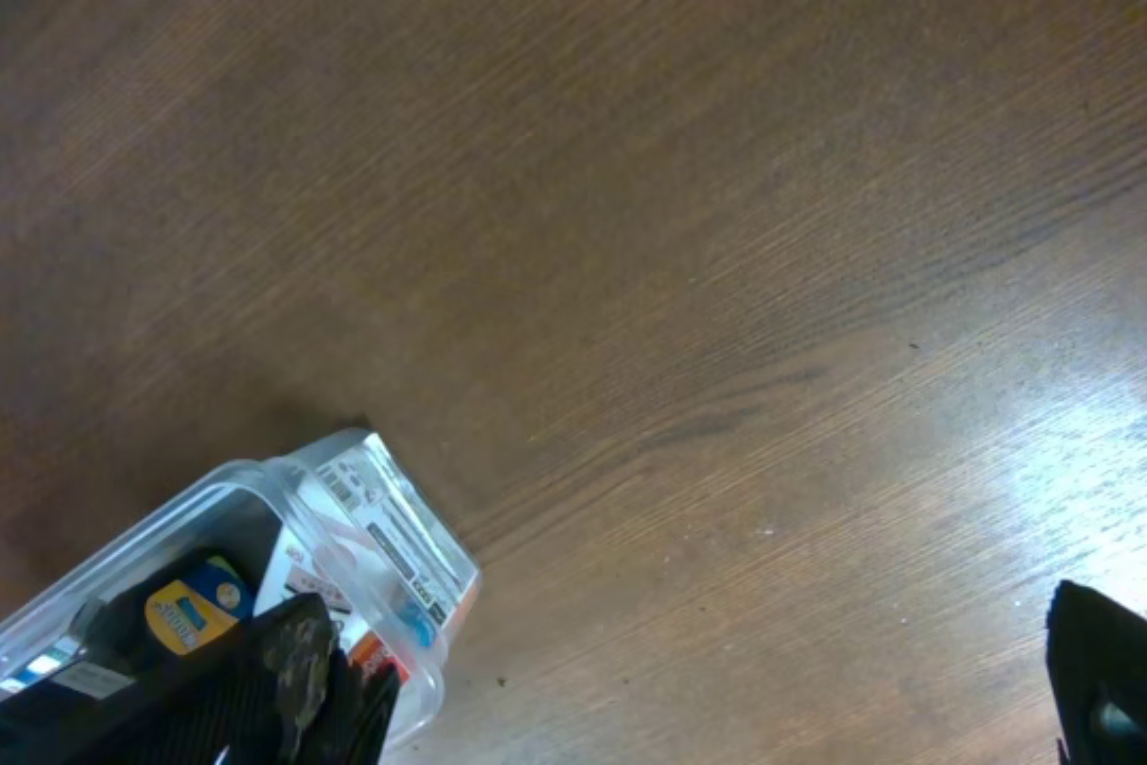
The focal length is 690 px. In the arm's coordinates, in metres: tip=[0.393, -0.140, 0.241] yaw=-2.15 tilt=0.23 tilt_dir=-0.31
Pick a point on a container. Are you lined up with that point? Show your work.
Container: pixel (323, 506)
Where the gripper would land: (699, 347)
Gap right in the image ≈ -0.156 m
Gap up in the image ≈ -0.058 m
Image right, in the arm's axes = (cos(yaw), sin(yaw)) = (cos(-2.15), sin(-2.15)) = (-0.547, -0.837)
Image up, in the arm's axes = (-sin(yaw), cos(yaw)) = (0.837, -0.547)
Move = gap right × image right + gap up × image up = -0.156 × (-0.547, -0.837) + (-0.058) × (0.837, -0.547) = (0.037, 0.162) m
Goal = tip + move = (0.393, -0.140) + (0.037, 0.162) = (0.430, 0.022) m
Distance to move = √(0.037² + 0.162²) = 0.166 m
Lined up (within 0.02 m)? 0.166 ≥ 0.02, so no
